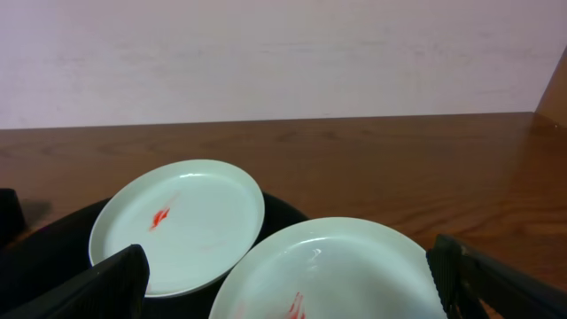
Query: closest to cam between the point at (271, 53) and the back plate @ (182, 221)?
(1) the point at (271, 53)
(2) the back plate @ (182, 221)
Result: 2
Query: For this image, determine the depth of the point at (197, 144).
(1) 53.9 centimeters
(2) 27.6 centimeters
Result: 1
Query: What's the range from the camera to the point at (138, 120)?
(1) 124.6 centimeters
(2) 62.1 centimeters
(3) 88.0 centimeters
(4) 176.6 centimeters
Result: 2
